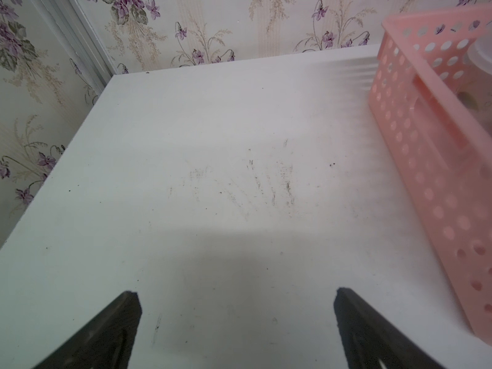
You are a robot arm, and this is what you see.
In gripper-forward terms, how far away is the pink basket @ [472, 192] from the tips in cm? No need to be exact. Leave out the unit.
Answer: 4
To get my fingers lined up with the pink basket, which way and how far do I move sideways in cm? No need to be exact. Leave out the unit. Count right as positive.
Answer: +14
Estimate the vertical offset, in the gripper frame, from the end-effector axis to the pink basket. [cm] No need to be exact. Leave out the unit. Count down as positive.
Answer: -3
